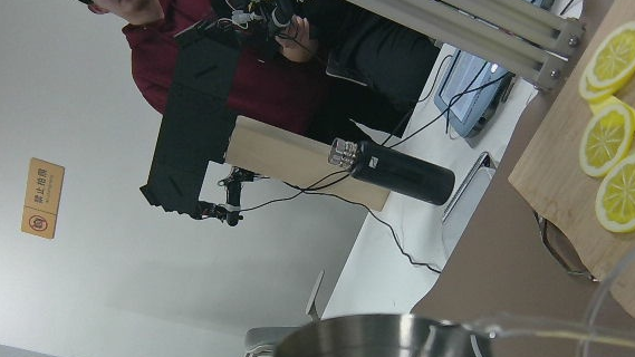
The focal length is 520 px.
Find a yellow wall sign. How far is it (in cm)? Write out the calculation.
Location: (44, 198)
Endpoints: (25, 195), (59, 201)
Size in the image = √((59 - 25)² + (201 - 195)²) = 35 px
Real size ≈ 15.9 cm
Depth = focal length × real size / size in the image = 520 × 15.9 / 35 = 236.2 cm
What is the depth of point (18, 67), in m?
2.260
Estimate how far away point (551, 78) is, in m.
0.522
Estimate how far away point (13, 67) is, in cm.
225.8
